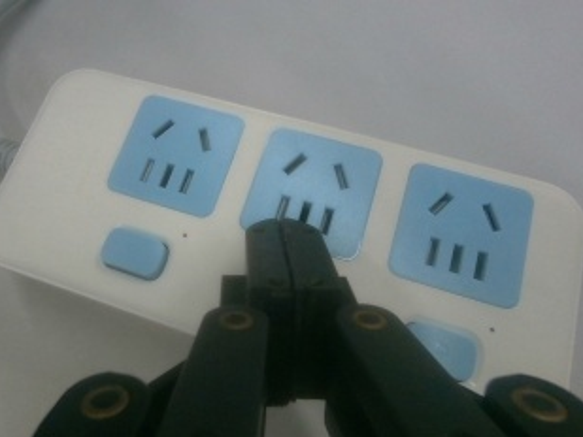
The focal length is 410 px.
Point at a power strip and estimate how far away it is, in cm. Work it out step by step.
Pixel: (155, 164)
Edge pixels: (12, 169), (576, 308)
Size in pixels = sqrt((576 - 12)**2 + (308 - 169)**2) = 581 px
Real size ~ 16.1 cm
Depth = focal length * real size / size in pixels = 410 * 16.1 / 581 = 11.4 cm
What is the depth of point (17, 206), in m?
0.122
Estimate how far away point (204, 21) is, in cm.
17.1
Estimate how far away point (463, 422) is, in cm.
4.9
